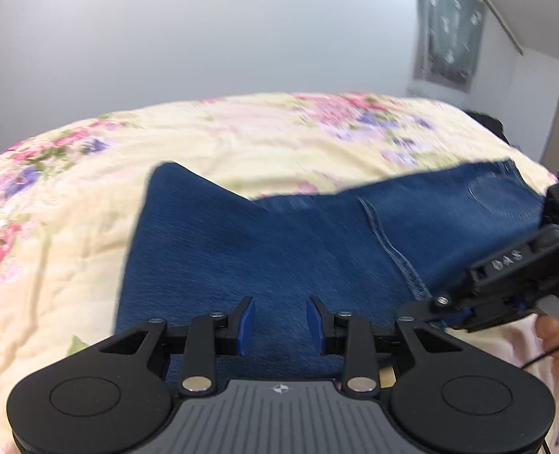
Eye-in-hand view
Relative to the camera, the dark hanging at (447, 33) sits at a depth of 168.0cm.
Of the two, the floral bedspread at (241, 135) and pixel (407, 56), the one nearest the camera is the floral bedspread at (241, 135).
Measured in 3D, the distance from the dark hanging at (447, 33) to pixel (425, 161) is 232.8cm.
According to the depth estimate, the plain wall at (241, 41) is 149.3cm from the camera.
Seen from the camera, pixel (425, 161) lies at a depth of 46.1cm.
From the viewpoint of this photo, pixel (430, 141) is 54.9cm away.
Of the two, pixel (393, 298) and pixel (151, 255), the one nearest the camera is pixel (151, 255).
